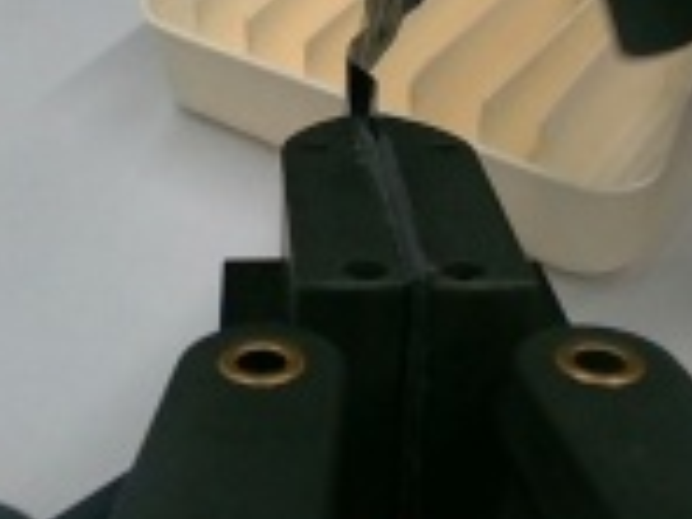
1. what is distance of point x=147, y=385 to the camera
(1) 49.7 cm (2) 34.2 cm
(2) 34.2 cm
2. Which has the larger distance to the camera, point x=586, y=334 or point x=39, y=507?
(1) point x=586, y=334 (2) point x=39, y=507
(2) point x=39, y=507
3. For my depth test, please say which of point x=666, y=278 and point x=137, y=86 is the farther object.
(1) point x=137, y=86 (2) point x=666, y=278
(1) point x=137, y=86
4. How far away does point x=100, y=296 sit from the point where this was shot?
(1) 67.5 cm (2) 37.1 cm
(2) 37.1 cm
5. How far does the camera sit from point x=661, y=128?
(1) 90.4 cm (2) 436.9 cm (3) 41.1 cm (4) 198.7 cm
(3) 41.1 cm
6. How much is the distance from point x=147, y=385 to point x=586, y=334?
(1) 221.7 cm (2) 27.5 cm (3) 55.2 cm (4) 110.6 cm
(2) 27.5 cm
